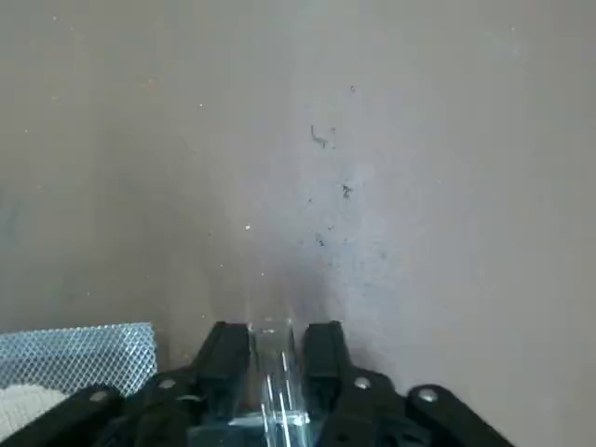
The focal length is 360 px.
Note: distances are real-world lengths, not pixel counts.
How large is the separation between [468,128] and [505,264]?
79 mm

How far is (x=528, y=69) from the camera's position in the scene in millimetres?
212

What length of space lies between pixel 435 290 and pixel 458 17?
16.5 centimetres

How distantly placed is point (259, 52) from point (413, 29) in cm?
9.4

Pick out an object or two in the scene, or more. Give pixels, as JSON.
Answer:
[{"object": "grey mesh", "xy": [77, 355]}, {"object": "small clear glass burner", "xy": [276, 381]}]

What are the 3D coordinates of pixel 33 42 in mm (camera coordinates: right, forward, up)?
(-159, 213, 110)

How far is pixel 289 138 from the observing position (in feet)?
0.670

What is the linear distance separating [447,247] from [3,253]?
24.0cm

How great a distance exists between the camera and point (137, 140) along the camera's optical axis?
0.668 feet

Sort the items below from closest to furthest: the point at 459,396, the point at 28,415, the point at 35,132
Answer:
the point at 28,415 < the point at 459,396 < the point at 35,132

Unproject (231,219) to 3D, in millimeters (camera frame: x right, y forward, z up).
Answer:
(-38, 197, 4)

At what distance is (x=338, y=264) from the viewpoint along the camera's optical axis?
19.3 cm

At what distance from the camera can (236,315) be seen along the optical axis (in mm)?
188

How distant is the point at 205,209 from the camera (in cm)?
19.7

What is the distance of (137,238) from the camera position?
0.195 metres

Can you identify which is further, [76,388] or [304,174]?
[304,174]

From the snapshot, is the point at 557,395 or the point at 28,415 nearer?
the point at 28,415

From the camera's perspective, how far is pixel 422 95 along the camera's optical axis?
0.684 feet
